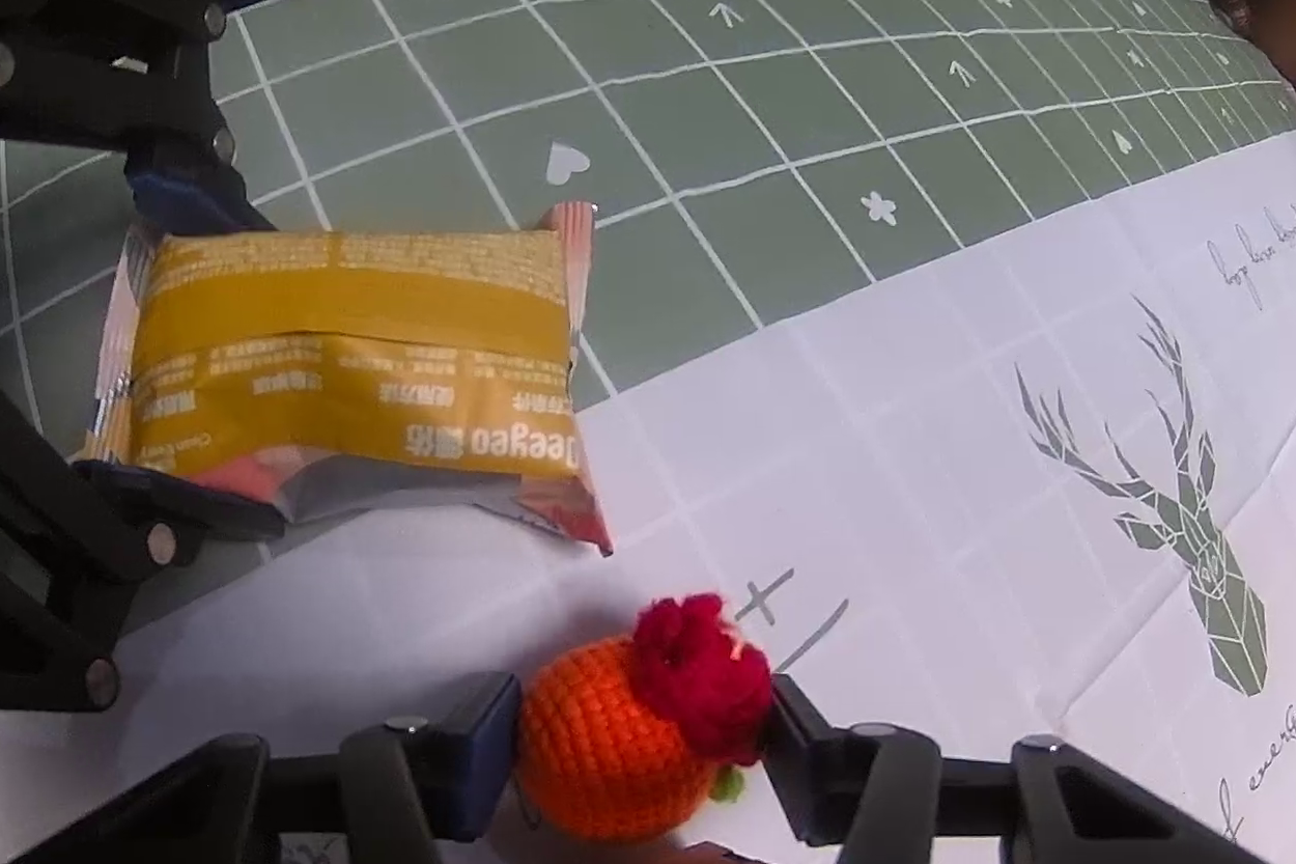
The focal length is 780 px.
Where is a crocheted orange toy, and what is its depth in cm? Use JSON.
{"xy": [628, 728], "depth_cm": 12.2}
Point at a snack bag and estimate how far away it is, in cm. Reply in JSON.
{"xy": [317, 372], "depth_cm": 13.6}
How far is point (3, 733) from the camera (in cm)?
13.6
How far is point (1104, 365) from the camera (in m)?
0.245
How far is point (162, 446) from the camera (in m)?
0.128
